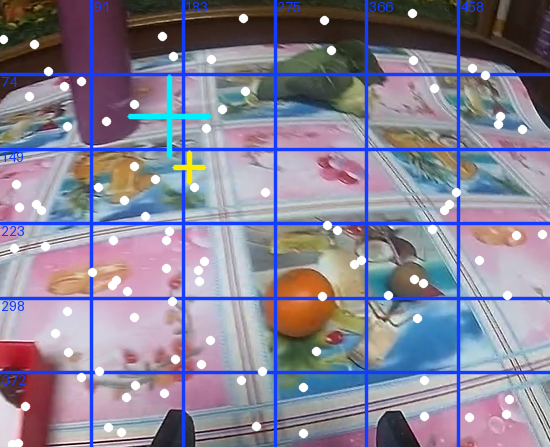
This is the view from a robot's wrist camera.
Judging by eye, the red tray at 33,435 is 13.5 centimeters from the camera.
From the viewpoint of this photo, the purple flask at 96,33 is 30.9 centimeters away.
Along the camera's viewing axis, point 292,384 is 18.0 centimeters out.
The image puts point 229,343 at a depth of 19.7 centimeters.
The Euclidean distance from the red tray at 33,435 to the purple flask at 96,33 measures 31.7 centimeters.
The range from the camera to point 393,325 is 20.9 centimeters.
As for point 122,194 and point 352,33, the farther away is point 352,33.
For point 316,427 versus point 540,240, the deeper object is point 540,240.
